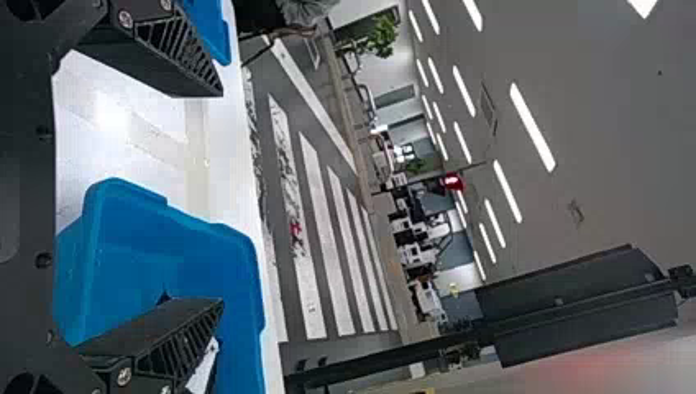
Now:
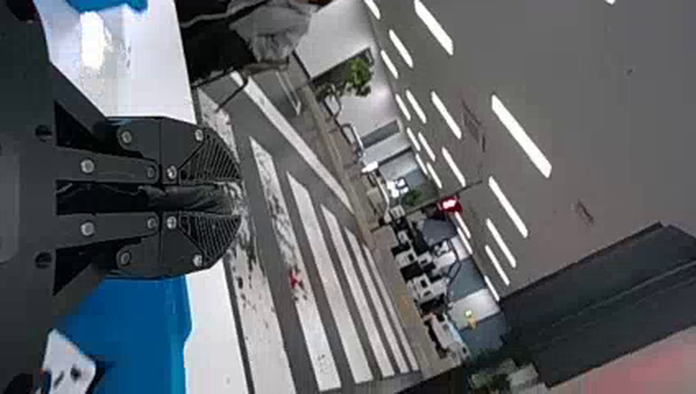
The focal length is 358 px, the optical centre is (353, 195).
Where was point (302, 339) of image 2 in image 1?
[297, 291]
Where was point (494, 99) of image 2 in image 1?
[513, 87]
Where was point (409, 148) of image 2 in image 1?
[421, 115]
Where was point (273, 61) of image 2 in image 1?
[302, 27]
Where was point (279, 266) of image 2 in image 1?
[283, 223]
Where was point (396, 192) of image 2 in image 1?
[401, 158]
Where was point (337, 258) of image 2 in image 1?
[335, 216]
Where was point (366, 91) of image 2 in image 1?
[388, 52]
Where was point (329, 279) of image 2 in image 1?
[326, 236]
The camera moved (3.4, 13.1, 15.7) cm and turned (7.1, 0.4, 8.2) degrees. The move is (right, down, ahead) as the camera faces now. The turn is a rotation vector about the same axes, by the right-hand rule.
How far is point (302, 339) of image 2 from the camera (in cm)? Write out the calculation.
In image 1: (297, 291)
Lens distortion: small
Without the rotation = (297, 291) rotated by (-7.1, -0.4, -8.2) degrees = (310, 348)
Disparity in y = 348 - 339 = 9 px, too small to triangulate
Estimated depth ≈ 239.1 cm
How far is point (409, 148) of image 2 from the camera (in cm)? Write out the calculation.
In image 1: (421, 115)
Lens distortion: small
Without the rotation = (421, 115) rotated by (-7.1, -0.4, -8.2) degrees = (408, 152)
Disparity in y = 152 - 148 = 4 px, too small to triangulate
Estimated depth ≈ 818.5 cm
